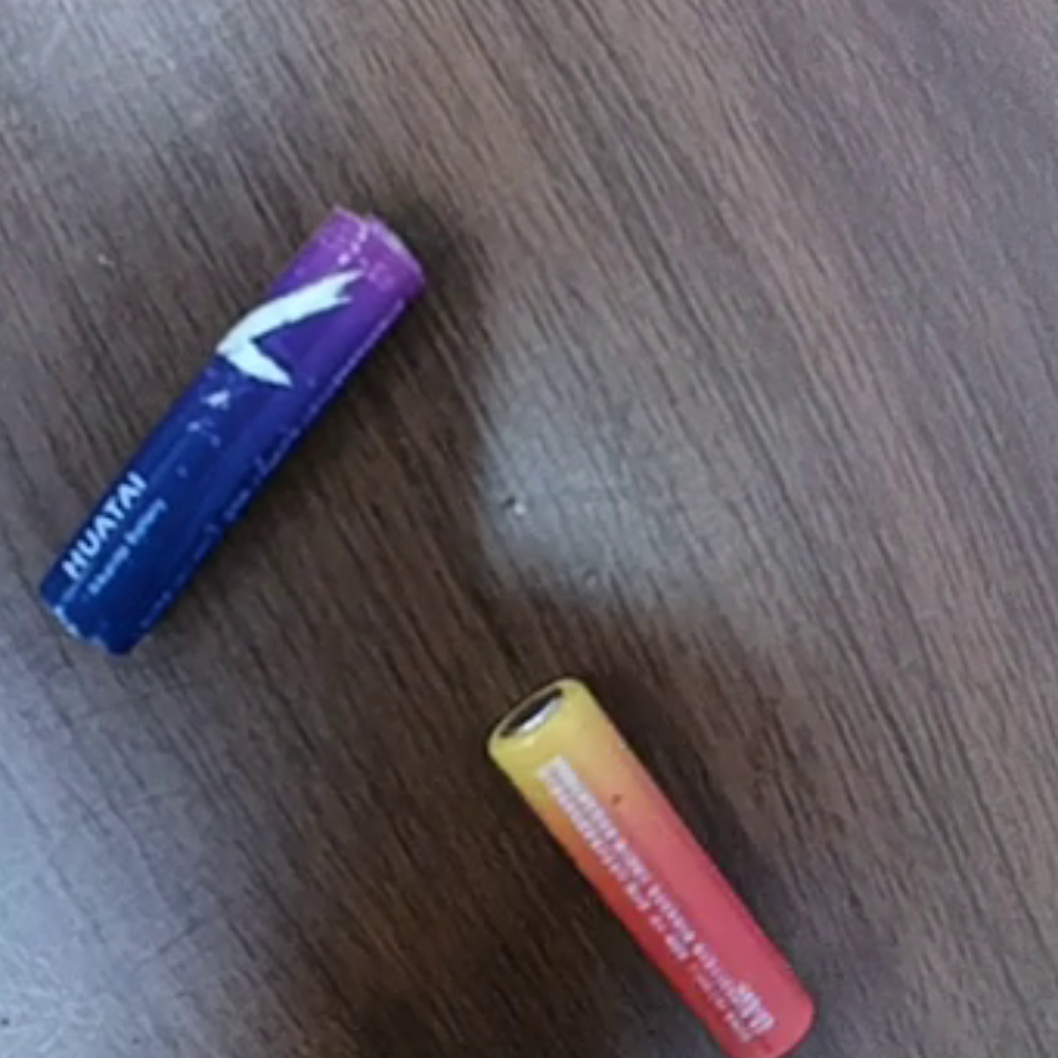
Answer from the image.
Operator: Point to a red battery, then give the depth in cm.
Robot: (653, 873), 9.3 cm
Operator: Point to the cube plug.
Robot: This photo doesn't show any cube plug.
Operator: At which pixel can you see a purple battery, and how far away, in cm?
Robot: (231, 429), 8.4 cm
